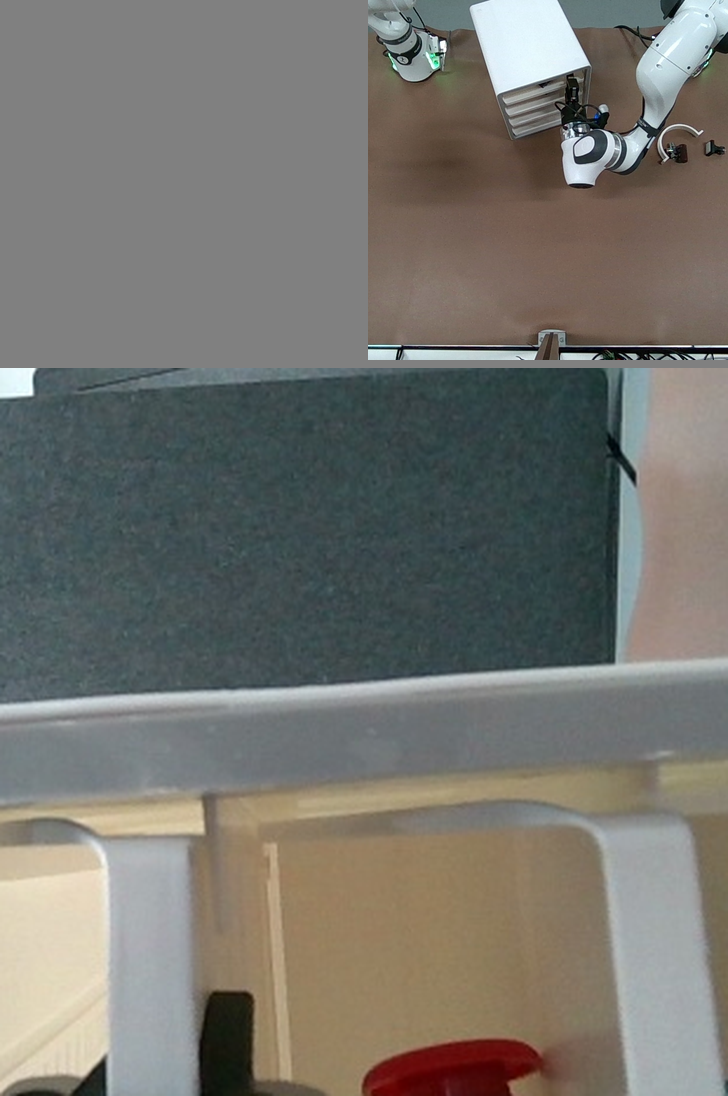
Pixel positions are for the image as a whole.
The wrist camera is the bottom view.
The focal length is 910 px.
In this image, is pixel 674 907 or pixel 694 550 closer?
pixel 674 907

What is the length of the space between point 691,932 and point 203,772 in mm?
68

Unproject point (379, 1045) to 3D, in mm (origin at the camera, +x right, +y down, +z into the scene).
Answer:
(3, 76, 221)

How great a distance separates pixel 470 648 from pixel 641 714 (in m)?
2.492

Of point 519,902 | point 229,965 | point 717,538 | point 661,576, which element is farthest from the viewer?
point 661,576

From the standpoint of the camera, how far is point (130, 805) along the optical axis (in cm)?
12.3

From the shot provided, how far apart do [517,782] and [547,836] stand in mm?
34

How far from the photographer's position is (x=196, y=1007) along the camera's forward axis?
0.393ft

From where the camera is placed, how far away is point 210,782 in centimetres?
12.2

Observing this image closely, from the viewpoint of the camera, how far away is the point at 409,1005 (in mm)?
222

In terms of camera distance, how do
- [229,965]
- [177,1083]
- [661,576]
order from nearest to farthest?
[177,1083] → [229,965] → [661,576]

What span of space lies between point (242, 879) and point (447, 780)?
0.043m

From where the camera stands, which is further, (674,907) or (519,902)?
(519,902)

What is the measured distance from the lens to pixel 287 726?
0.123 m

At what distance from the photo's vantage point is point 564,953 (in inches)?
6.48

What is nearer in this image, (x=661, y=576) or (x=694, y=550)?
(x=694, y=550)

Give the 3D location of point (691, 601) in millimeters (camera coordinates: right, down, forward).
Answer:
(165, -66, 486)

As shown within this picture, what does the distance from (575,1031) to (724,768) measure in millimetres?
55

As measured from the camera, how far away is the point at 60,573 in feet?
7.901

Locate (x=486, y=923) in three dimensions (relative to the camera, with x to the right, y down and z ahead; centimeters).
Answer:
(2.8, 4.4, 21.5)

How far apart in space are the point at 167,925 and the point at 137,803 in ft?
0.056

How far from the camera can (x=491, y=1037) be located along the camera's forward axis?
0.195m

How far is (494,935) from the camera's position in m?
0.215
